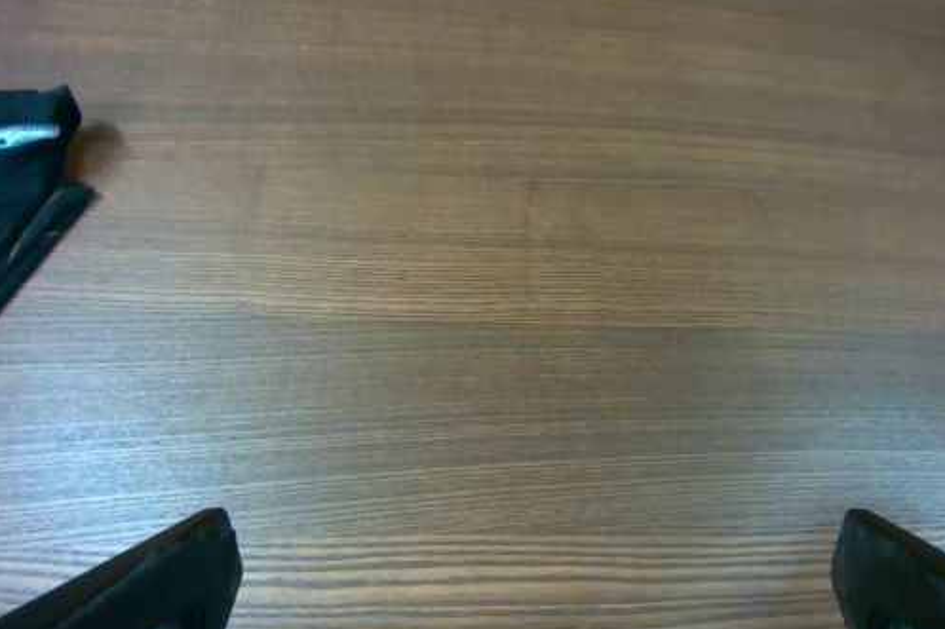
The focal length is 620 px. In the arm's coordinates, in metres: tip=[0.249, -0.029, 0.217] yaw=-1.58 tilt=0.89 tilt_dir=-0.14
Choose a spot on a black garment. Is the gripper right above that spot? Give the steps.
Black garment: at (4, 200)
Going straight down, the gripper lands at: (461, 582)
Gap right in the image ≈ -0.248 m
Gap up in the image ≈ 0.178 m
Image right, in the arm's axes = (cos(yaw), sin(yaw)) = (cos(-1.58), sin(-1.58)) = (-0.009, -1.000)
Image up, in the arm's axes = (-sin(yaw), cos(yaw)) = (1.000, -0.009)
Move = gap right · image right + gap up · image up = -0.248 · (-0.009, -1.000) + 0.178 · (1.000, -0.009) = (0.180, 0.246) m
Goal = tip + move = (0.249, -0.029) + (0.180, 0.246) = (0.429, 0.217) m
Length of the move = √(0.180² + 0.246²) = 0.305 m
Lined up (within 0.02 m)? 0.305 ≥ 0.02, so no
